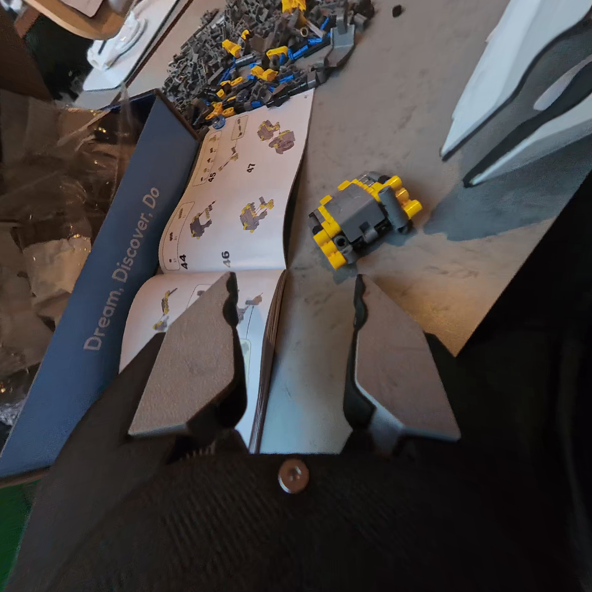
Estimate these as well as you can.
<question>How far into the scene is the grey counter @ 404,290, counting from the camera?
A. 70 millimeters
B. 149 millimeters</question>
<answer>B. 149 millimeters</answer>
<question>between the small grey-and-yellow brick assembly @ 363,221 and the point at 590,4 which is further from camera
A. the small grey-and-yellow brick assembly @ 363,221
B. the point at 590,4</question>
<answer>A. the small grey-and-yellow brick assembly @ 363,221</answer>
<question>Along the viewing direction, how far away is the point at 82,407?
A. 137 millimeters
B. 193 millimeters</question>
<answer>B. 193 millimeters</answer>
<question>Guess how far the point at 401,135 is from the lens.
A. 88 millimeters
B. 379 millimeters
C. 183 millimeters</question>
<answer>C. 183 millimeters</answer>
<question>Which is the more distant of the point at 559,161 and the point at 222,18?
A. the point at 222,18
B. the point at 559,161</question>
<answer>A. the point at 222,18</answer>
